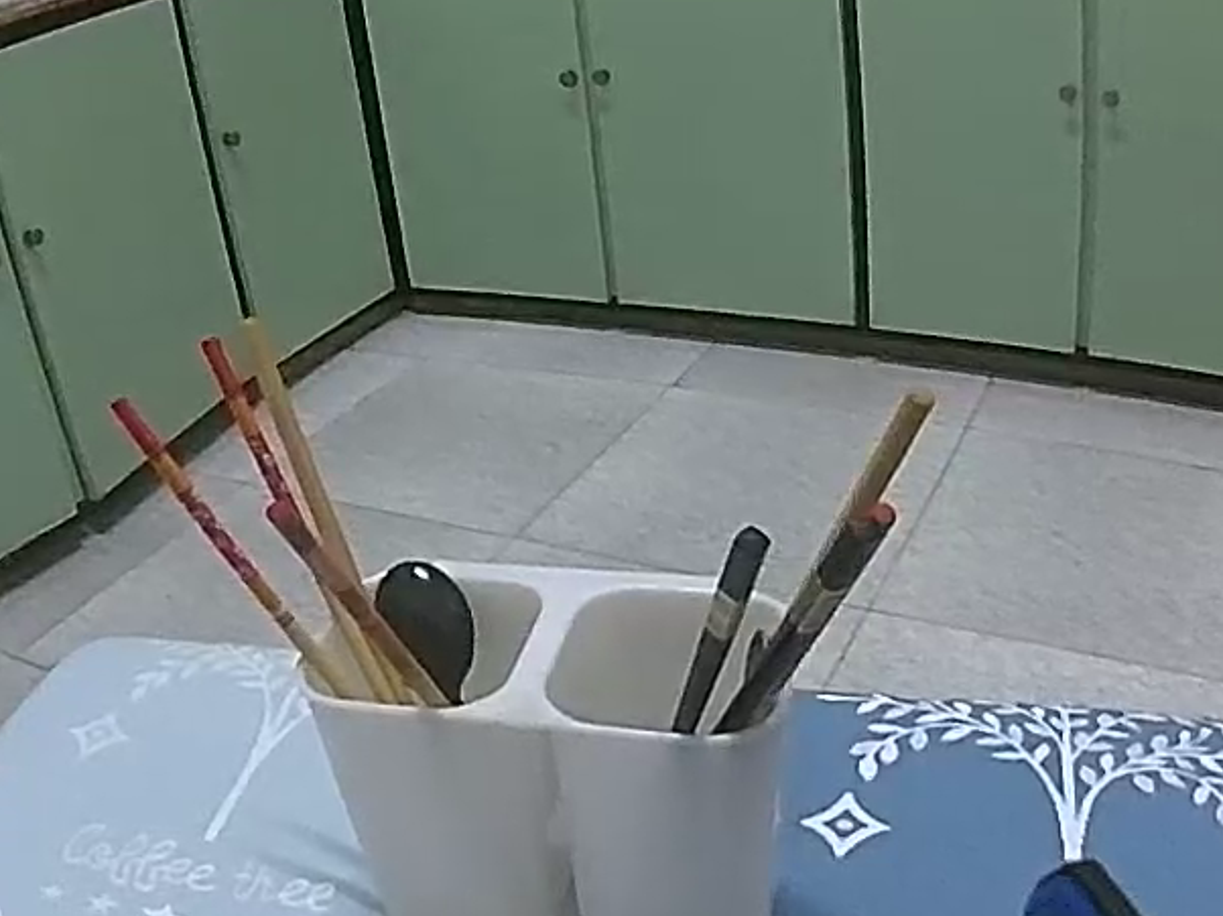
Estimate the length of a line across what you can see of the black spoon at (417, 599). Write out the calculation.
Physical size ~ 4.3 cm
Edge pixels: (389, 566), (471, 662)
Size in the image = sqrt((471 - 389)**2 + (662 - 566)**2) = 126 px
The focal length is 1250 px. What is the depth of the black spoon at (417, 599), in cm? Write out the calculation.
Distance = focal length * physical size / size in the image = 1250 * 4.3 / 126 = 42.7 cm
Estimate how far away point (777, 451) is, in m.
1.77
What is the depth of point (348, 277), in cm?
229.2
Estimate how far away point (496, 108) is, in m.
2.12
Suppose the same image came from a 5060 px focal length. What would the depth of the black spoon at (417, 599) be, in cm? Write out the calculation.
Distance = focal length * physical size / size in the image = 5060 * 4.3 / 126 = 172.7 cm
